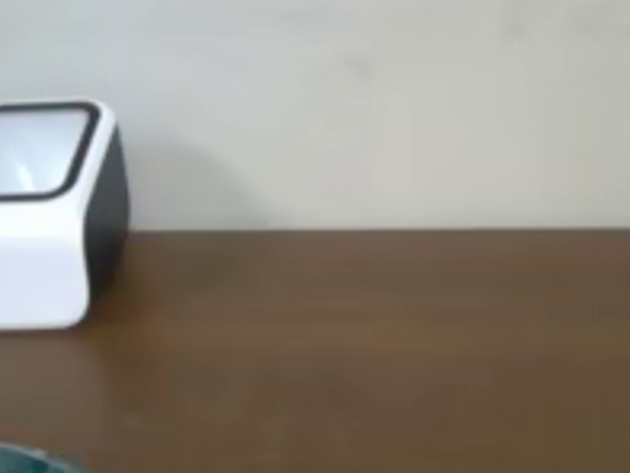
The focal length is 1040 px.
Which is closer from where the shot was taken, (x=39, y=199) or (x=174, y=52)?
(x=39, y=199)

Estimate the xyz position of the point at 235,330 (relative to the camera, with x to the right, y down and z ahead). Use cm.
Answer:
(-4.1, 4.9, 53.5)

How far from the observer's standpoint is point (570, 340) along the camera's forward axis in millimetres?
495

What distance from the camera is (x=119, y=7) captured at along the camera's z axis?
2.028 ft

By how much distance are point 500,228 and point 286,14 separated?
17.6cm

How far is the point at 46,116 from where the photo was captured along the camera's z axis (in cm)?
59.9

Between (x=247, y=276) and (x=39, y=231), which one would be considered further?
(x=247, y=276)

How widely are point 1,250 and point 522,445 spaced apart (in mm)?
280

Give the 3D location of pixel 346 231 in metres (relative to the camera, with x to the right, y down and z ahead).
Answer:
(0.020, -0.002, 0.640)

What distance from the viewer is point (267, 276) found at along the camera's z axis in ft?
1.94

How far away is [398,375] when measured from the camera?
0.48 m

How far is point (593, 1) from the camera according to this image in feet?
1.87

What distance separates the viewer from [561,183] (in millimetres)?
612

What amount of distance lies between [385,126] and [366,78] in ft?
0.10

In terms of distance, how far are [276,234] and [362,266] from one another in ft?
0.25

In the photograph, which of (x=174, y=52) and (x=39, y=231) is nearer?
(x=39, y=231)

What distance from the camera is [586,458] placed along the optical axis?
1.329 feet

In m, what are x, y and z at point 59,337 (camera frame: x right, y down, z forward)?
(-0.132, 0.053, 0.543)

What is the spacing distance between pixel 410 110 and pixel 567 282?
0.14 meters

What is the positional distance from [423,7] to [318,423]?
0.840 feet

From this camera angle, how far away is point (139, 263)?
24.56 inches
